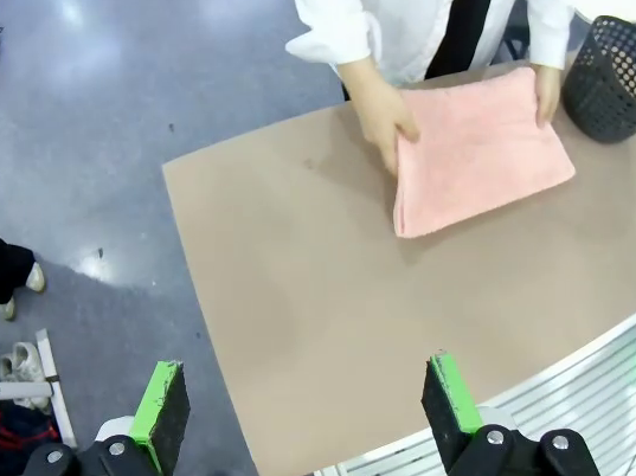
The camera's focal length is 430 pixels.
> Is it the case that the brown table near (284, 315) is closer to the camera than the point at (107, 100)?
yep
